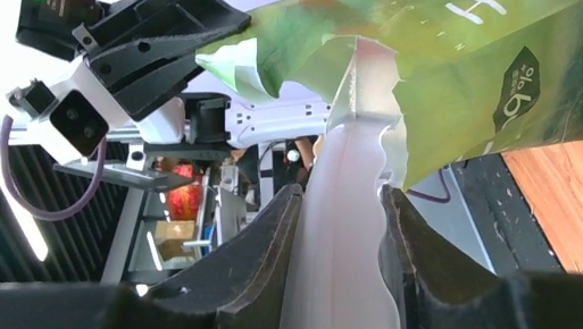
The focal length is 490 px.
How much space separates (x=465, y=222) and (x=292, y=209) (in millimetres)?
606

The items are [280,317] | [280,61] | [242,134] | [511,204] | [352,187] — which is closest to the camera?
[280,317]

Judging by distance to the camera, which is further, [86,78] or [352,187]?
[86,78]

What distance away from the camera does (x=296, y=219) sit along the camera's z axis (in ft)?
0.399

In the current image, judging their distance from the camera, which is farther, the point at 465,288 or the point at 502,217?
the point at 502,217

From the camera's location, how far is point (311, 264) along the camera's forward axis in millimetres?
115

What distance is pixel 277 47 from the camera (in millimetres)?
275

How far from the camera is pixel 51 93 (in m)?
0.363

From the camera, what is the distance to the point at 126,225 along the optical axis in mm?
5020

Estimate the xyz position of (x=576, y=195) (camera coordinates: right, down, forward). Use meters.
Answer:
(0.255, 0.028, 0.412)

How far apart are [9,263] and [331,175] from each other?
4042mm

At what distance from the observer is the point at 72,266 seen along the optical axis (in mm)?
4376

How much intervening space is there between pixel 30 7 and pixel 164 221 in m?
4.469

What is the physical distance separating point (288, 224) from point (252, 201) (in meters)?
1.061

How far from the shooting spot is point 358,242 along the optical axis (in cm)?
12.1

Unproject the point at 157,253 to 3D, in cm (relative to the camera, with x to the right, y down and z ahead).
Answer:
(-122.1, 81.8, 469.8)

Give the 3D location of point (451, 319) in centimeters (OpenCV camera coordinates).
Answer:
(1.5, 1.5, 4.6)

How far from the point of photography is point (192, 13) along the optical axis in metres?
0.363

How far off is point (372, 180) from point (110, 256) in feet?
17.036

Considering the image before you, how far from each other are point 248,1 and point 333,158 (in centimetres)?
83.6

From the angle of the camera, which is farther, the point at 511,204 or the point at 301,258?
the point at 511,204

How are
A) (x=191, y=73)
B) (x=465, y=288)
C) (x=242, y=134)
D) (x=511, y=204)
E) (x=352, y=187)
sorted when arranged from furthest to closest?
1. (x=242, y=134)
2. (x=511, y=204)
3. (x=191, y=73)
4. (x=352, y=187)
5. (x=465, y=288)

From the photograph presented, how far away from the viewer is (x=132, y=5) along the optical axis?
1.216ft
